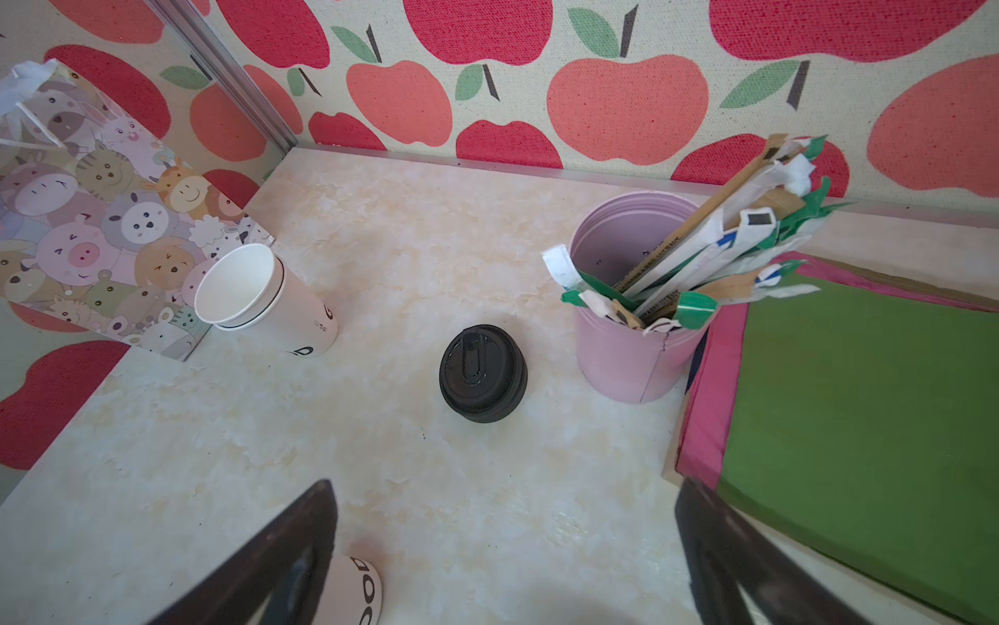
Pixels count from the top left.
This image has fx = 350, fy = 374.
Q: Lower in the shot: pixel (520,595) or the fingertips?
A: Pixel (520,595) is lower in the shot.
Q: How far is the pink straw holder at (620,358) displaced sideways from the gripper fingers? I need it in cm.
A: 8 cm right, approximately.
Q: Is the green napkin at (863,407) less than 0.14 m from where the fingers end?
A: no
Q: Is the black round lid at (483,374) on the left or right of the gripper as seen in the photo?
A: Looks like left.
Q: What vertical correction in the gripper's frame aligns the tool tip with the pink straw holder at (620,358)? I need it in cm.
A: Shift 6 cm down.
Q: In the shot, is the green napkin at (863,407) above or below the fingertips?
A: The green napkin at (863,407) appears above the fingertips in the shot.
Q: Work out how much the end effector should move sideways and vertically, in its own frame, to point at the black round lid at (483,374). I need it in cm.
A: It's 2 cm left and 13 cm down in the gripper's frame.
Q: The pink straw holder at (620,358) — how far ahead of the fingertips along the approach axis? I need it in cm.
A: Roughly 15 cm.
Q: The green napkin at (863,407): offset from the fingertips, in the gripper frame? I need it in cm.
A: In the end effector's own frame, reaching the green napkin at (863,407) takes a move of 27 cm right, 10 cm down and 14 cm forward.
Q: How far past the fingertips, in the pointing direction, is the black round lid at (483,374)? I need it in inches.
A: 8 in forward.
